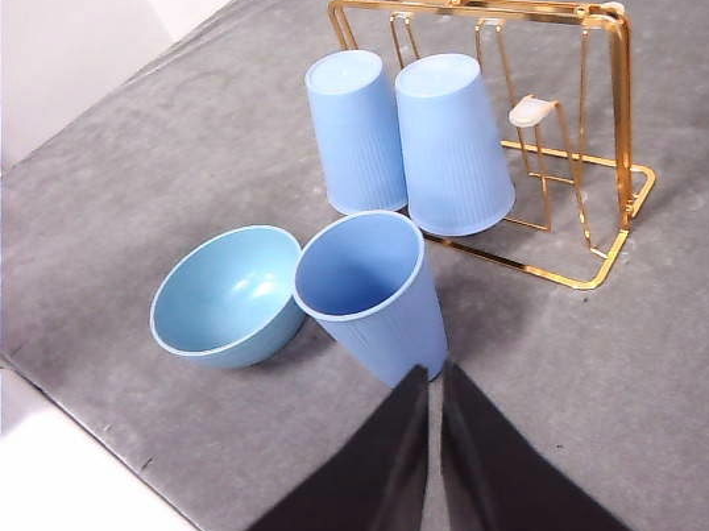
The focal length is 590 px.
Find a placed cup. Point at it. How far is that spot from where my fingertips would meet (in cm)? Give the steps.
Where the fingertips would meet: pixel (436, 384), depth ≈ 12.3 cm
Placed cup: pixel (370, 290), depth ≈ 40.8 cm
Ahead = object depth - fingertip depth = 40.8 - 12.3 = 28.5 cm
Right of the fingertips ≈ -4.3 cm
Down from the fingertips ≈ 0.4 cm
Distance = √(ahead² + right² + down²) = √(28.5² + (-4.3)² + 0.4²) = 28.8 cm
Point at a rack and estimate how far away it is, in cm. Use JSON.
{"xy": [620, 140], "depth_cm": 38.0}
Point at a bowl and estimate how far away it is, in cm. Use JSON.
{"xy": [227, 298], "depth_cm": 49.1}
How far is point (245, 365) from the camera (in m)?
0.437
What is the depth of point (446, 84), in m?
0.377
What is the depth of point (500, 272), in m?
0.453
